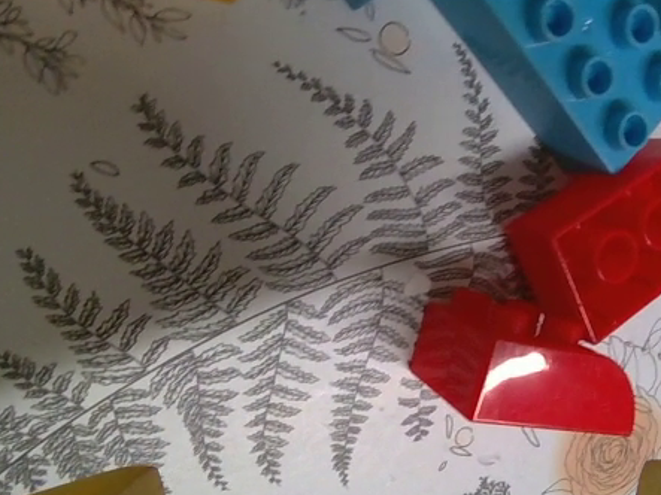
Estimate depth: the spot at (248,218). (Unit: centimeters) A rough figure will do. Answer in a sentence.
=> The camera is separated from the spot at (248,218) by 13 centimeters.
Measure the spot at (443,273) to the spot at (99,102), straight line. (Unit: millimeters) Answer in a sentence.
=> distance from the spot at (443,273) to the spot at (99,102) is roughly 86 millimeters
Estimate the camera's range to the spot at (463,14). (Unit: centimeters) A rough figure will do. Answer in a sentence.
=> From the viewpoint of this photo, the spot at (463,14) is 13 centimeters away.
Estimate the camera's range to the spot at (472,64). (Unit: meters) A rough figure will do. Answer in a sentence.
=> Measured from the camera, the spot at (472,64) is 0.14 meters away.
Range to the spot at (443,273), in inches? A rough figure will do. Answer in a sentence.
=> The z-distance from the camera to the spot at (443,273) is 6 inches.
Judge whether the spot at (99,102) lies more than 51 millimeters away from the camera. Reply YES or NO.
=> YES.
